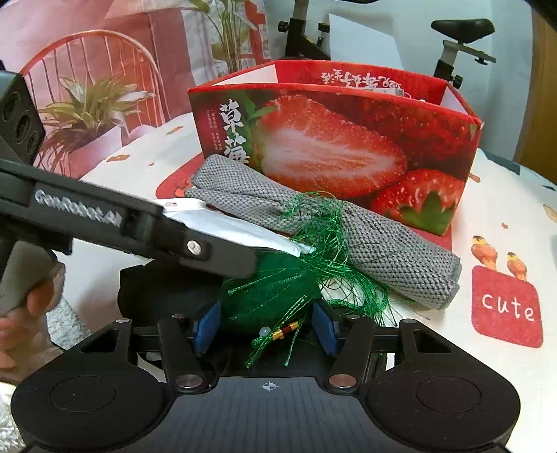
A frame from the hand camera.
Does the green pouch near [268, 296] appear deeper in the image than the open red strawberry box near [348, 139]? no
Does the surface at [348, 49] appear deeper in the image than the surface at [104, 183]? yes
Does the folded grey knitted cloth near [383, 244] appear deeper in the image than the surface at [180, 360]? yes
Does the surface at [377, 165] appear deeper in the image than the surface at [459, 119]? yes
Does the surface at [479, 239] appear deeper in the image than the surface at [292, 296]? yes
